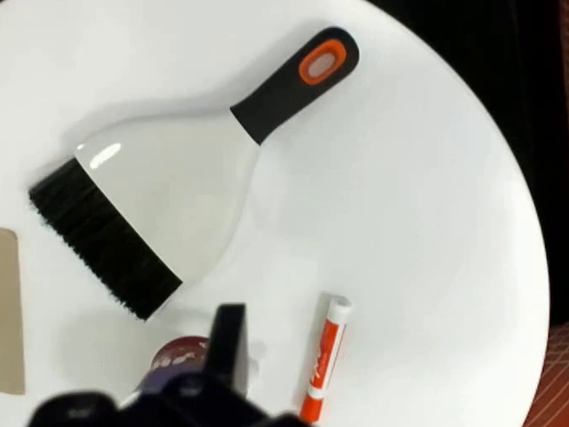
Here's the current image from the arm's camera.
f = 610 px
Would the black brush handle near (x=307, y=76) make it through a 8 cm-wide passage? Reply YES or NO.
YES

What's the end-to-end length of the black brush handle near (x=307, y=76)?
10.2 cm

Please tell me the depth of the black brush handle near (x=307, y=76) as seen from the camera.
44.2 cm

